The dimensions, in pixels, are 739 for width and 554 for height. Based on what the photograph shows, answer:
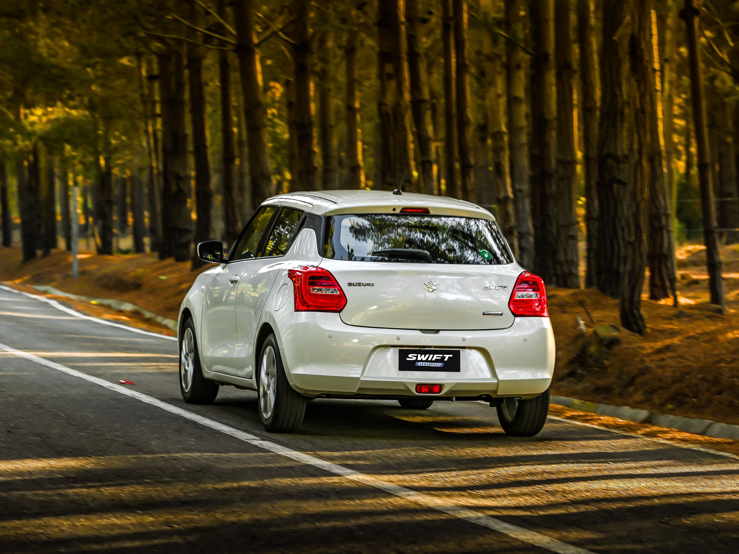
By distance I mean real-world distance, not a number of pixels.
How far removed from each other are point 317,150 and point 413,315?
59836 millimetres

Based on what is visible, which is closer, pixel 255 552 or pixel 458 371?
pixel 255 552

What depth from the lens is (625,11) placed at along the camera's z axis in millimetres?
28010

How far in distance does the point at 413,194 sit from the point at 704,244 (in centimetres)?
4360

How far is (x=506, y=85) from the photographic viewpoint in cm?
5329

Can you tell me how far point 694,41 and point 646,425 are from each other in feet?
65.8

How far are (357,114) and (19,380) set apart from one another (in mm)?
43510

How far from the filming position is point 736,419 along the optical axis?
1953 centimetres

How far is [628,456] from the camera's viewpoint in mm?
15904

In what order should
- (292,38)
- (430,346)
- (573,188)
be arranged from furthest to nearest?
(292,38) > (573,188) > (430,346)

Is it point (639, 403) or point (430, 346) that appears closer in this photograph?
point (430, 346)

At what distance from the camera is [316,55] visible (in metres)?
60.9

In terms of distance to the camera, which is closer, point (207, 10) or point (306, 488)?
point (306, 488)

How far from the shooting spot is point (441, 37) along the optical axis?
170ft

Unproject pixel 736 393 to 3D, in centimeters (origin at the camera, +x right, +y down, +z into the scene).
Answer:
(355, 113, 2037)

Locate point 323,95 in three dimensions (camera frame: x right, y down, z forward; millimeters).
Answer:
(-1361, -5392, 62434)

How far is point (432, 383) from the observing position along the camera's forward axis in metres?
15.4

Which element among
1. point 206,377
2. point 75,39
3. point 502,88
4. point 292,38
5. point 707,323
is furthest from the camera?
point 502,88

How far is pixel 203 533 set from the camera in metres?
10.4

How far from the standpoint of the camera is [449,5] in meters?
44.9

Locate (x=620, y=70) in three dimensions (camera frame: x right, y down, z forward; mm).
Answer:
(3483, -2874, 29245)

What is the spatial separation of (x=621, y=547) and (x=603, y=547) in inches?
4.2

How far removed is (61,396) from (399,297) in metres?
5.56
